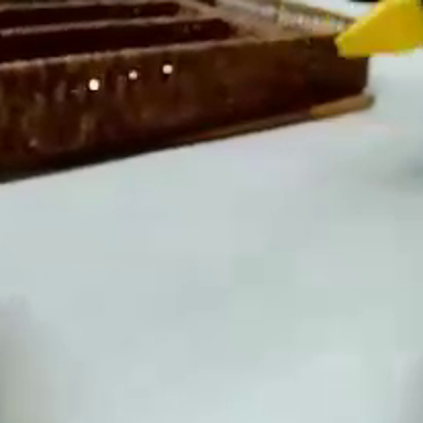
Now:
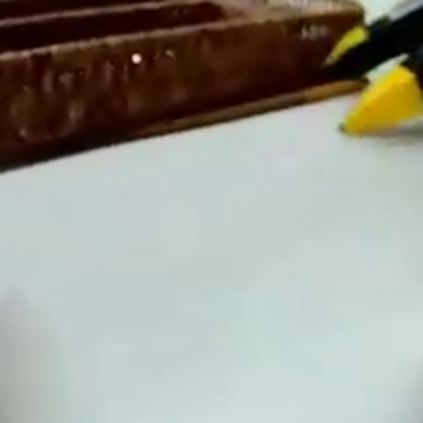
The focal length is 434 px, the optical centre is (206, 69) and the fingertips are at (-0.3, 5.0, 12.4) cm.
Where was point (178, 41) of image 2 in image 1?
[193, 56]
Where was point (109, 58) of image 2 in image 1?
[122, 70]
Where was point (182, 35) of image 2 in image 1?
[197, 50]
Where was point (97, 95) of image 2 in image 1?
[108, 107]
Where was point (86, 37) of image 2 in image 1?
[101, 49]
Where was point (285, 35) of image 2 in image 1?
[296, 54]
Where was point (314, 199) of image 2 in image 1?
[322, 216]
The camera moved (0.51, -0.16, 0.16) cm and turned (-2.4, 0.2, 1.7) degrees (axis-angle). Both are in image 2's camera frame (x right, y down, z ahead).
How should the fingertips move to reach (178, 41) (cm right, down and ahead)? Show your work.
Match in image 1: (193, 56)
Lens distortion: too large to triangulate
Estimated depth: about 22.9 cm
Right of the camera = (x - centre x) * depth / focal length = (178 - 206) * 22.9 / 434 = -1.5 cm
Down from the camera = (y - centre y) * depth / focal length = (41 - 69) * 22.9 / 434 = -1.5 cm
Offset = (right, down, depth) - fingertips = (-1.5, -1.5, 22.9) - (-0.3, 5.0, 12.4) = (-1.2, -6.5, 10.5) cm
Between the fingers? no
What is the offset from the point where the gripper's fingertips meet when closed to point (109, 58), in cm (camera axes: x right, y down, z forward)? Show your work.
Match in image 1: (122, 70)
Lens distortion: small
Without the rotation = (122, 70) rotated by (2.4, -0.2, -1.7) degrees = (120, 54)
Disparity in x = 120 - 109 = 11 px
Pixels from centre = 120 - 206 = -86 px
Depth = (focal length * move right - pixels from centre * move ahead) / disparity = (434 * 0.51 - (-86) * 0.16) / 11 = (221.34 - (-13.76)) / 11 = 235.1 / 11 = 21.4 cm
Right of the camera = (x - centre x) * depth / focal length = (109 - 206) * 21.4 / 434 = -4.8 cm
Down from the camera = (y - centre y) * depth / focal length = (58 - 69) * 21.4 / 434 = -0.5 cm
Offset = (right, down, depth) - fingertips = (-4.8, -0.5, 21.4) - (-0.3, 5.0, 12.4) = (-4.5, -5.5, 9.0) cm
Between the fingers? no
